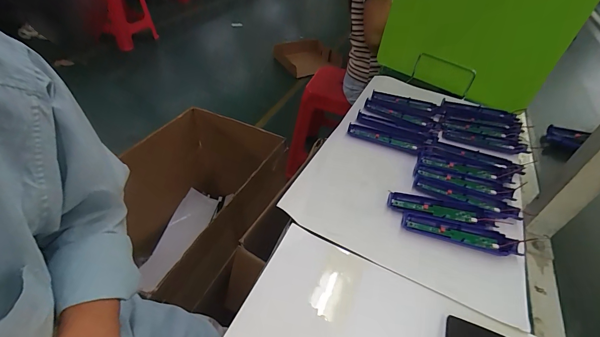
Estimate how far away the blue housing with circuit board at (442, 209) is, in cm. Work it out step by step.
Edge pixels: (387, 199), (496, 219)
Physical span ≈ 18.1 cm
Span in the image = sqrt((496 - 387)^2 + (219 - 199)^2) = 111 px
Focal length ≈ 310 px
Depth = focal length * physical span / span in the image = 310 * 18.1 / 111 = 50.5 cm
